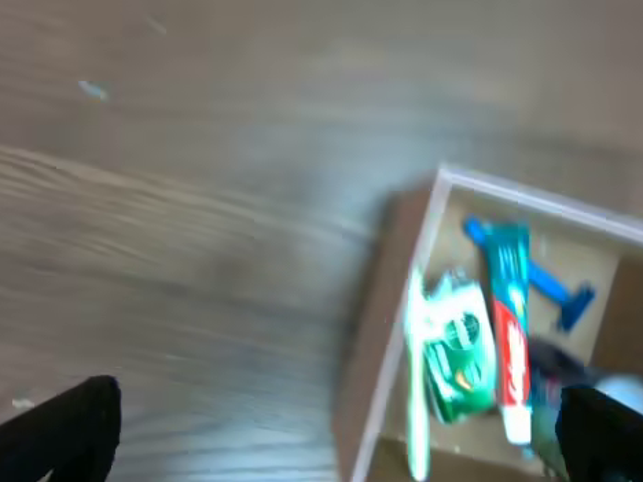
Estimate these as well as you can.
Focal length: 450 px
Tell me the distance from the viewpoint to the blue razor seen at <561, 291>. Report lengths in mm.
326mm

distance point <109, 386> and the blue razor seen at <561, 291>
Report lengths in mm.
324mm

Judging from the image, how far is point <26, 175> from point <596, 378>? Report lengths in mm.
390mm

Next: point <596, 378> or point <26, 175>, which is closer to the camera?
point <596, 378>

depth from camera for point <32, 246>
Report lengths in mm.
314mm

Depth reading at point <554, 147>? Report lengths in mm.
327mm

